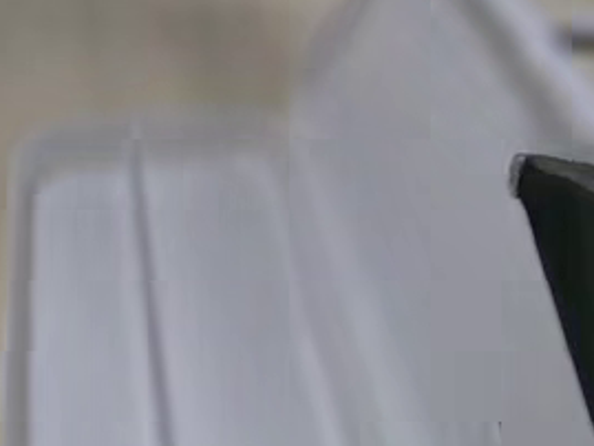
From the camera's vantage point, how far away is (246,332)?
0.235 metres

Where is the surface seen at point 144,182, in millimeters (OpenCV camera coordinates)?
(-46, -12, 265)

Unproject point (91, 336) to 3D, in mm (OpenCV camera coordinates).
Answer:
(-53, 30, 228)

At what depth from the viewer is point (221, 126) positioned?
11.18 inches

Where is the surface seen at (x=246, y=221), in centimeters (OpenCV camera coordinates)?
(-1.5, -0.1, 25.9)

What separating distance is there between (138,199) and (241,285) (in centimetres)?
4.3

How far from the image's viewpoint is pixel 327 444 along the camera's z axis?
0.219 meters

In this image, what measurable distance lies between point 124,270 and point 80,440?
51 millimetres

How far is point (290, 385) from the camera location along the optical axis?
22.7cm

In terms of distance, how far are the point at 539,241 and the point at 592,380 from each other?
1.7 centimetres

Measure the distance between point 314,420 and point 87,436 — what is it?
5.5 centimetres

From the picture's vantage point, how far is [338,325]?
0.785 feet

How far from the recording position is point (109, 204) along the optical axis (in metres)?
0.258

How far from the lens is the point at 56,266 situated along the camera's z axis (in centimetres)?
24.1

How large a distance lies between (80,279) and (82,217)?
0.072ft

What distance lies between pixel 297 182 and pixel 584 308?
0.178 meters

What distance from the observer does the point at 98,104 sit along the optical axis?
28.7 centimetres

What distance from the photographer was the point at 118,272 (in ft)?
0.794
